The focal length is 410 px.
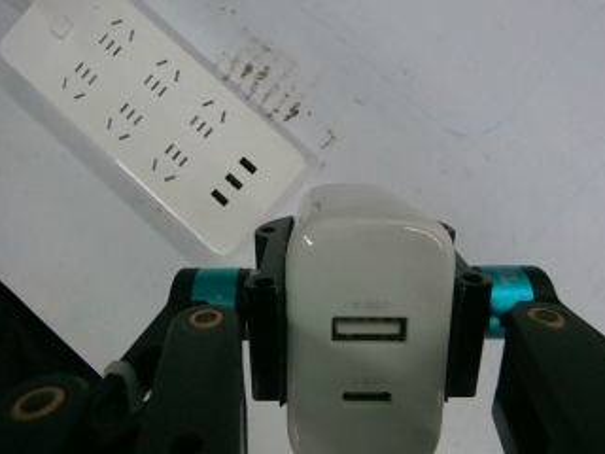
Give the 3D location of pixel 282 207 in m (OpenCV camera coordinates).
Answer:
(-0.014, -0.014, 0.295)

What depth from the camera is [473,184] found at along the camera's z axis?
28.7 cm

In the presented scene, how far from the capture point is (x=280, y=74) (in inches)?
11.71

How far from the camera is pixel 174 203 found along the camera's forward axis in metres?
0.273

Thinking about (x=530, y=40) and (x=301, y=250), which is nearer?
(x=301, y=250)

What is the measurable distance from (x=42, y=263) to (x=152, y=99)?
0.148 metres

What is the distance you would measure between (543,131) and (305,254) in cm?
27.7

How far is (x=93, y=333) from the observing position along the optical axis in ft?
0.992

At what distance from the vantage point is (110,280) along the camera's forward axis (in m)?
0.302

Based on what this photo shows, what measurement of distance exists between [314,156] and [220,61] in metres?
0.098

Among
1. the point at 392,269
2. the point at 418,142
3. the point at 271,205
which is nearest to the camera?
the point at 392,269

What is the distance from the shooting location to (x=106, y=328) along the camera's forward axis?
30.2 centimetres

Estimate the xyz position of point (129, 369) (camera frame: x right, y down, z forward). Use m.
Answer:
(-0.029, 0.024, 0.068)

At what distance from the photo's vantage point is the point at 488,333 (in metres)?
0.084

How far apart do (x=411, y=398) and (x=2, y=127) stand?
35.0cm

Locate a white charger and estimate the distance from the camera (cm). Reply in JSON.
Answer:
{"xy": [371, 322], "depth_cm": 7.7}

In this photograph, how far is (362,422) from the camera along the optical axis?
3.22 inches

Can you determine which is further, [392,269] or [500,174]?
[500,174]
